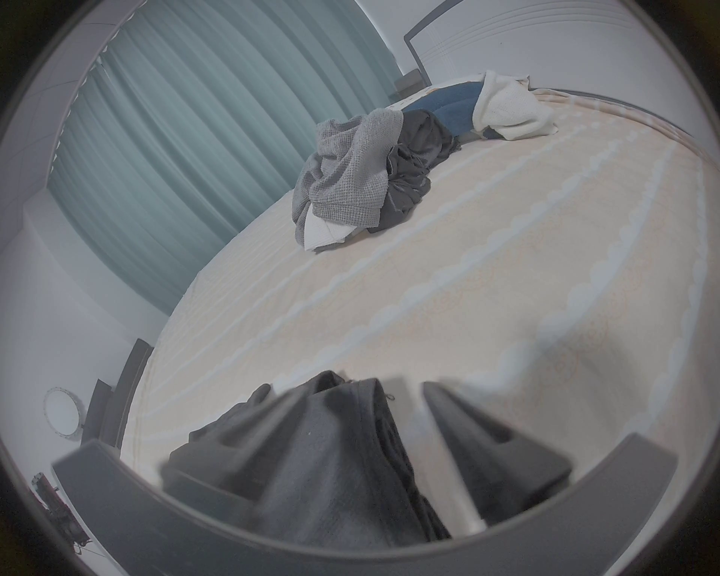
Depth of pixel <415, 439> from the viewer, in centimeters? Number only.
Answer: 8.5
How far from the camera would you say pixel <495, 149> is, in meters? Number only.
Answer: 0.218
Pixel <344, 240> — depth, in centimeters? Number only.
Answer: 24.8
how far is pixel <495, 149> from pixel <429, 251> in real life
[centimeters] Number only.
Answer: 23.7
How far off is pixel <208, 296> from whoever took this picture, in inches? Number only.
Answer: 20.9
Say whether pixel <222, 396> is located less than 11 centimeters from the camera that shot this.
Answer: no
